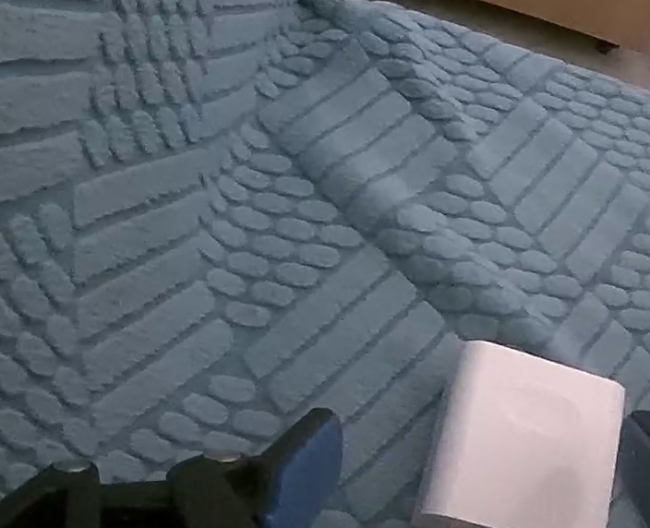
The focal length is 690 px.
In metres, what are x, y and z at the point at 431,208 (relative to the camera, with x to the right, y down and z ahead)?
(0.036, -0.019, 0.234)

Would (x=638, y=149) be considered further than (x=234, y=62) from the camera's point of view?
Yes

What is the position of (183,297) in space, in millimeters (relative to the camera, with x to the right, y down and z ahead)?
(-40, 9, 191)

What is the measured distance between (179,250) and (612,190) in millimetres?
163

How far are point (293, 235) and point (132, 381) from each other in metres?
0.075

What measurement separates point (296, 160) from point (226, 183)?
0.091 feet

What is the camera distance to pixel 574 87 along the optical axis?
27.3cm

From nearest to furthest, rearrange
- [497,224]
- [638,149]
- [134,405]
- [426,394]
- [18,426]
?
[18,426]
[134,405]
[426,394]
[497,224]
[638,149]

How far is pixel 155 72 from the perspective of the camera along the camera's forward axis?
0.160m

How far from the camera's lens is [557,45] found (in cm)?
88.7

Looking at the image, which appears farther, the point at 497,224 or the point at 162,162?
the point at 497,224

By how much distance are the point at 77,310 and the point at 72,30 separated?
60 millimetres

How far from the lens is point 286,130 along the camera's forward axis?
23.9 centimetres

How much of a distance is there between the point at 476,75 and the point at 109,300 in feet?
0.589

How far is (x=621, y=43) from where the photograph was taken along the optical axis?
86.4 cm

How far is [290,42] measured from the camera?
26.0 cm

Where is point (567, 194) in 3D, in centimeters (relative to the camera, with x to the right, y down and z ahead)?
(8.9, -2.6, 24.4)

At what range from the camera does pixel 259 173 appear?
0.755 ft

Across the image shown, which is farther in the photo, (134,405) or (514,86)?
(514,86)

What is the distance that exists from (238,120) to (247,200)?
0.027 meters

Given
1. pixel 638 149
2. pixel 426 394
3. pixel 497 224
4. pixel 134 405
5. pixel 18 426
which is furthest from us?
pixel 638 149

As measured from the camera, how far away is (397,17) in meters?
0.267

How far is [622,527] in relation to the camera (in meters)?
0.180
